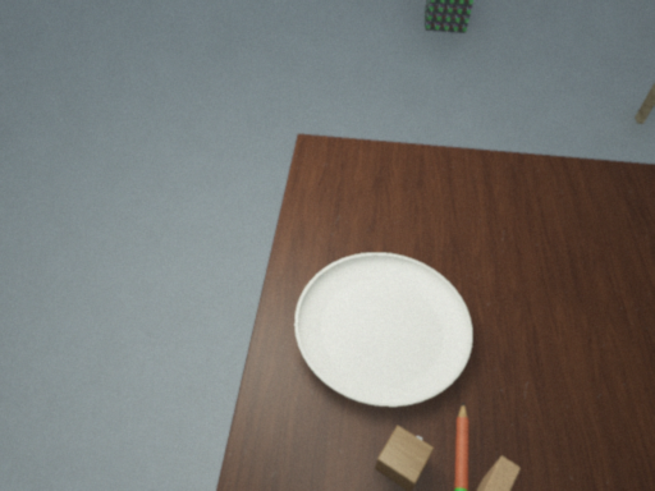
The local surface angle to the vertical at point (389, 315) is 90 degrees.
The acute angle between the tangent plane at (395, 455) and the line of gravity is 90 degrees.
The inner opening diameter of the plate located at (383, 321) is 25.5 centimetres.
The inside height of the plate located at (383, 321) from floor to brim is 2.2 centimetres.
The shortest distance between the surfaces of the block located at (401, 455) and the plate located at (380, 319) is 3.2 centimetres.
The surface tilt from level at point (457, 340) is 23 degrees.
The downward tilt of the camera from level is 50 degrees.
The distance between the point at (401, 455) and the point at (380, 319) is 22.2 centimetres.
